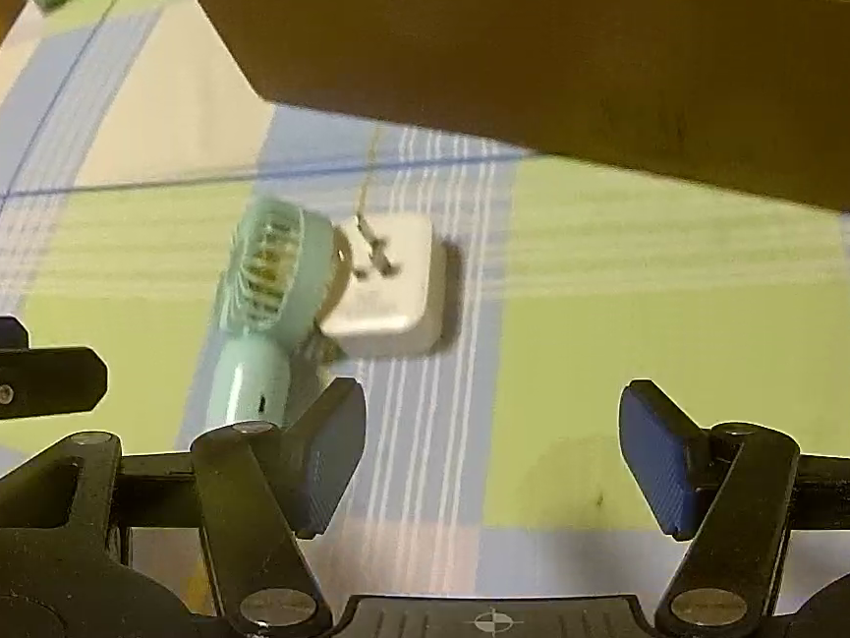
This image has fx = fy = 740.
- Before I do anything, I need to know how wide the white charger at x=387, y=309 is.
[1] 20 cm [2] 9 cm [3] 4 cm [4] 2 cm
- 3
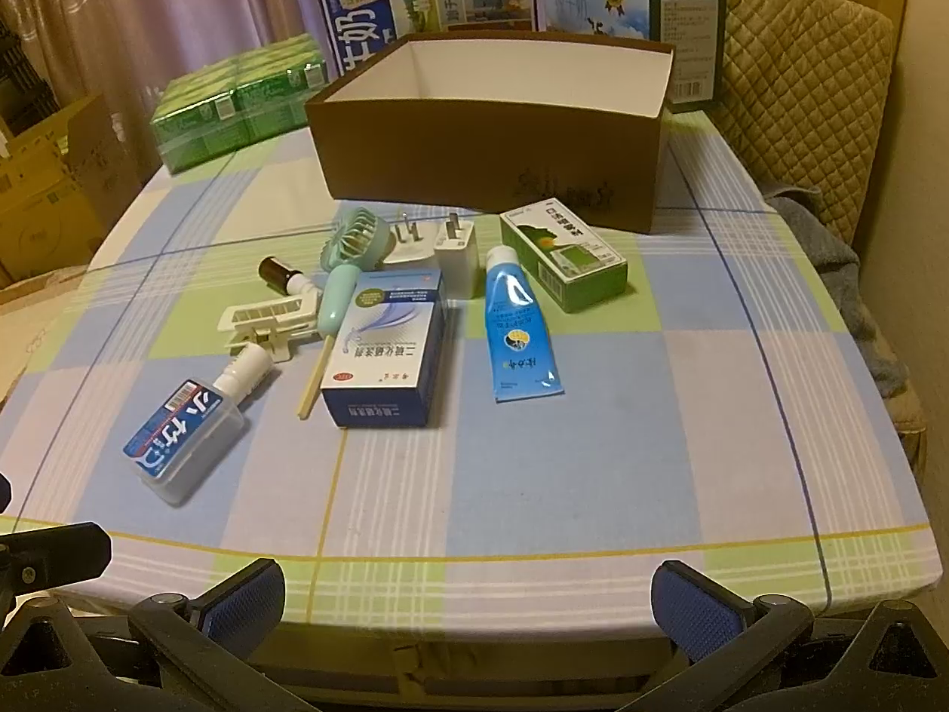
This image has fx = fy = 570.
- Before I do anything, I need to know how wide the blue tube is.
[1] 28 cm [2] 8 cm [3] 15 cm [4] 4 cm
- 4
